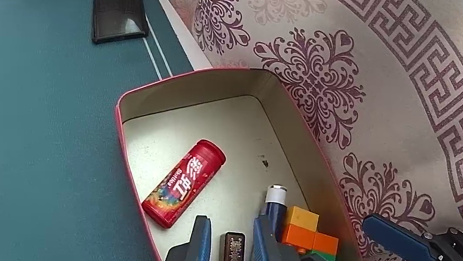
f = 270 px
1. Which way, up or down in the image, would the red candy tube have to slide to end up at the black phone?
Up.
2. the spot where the pink-rimmed tin box at <129, 108> is: what camera-relative move (left/right, up/down, forward/back) gets the red candy tube at <183, 183> there?
Left: 56 millimeters / up: 71 millimeters / forward: 8 millimeters.
3. I'm curious, is the red candy tube narrower than 60 millimeters? Return a boolean.
True
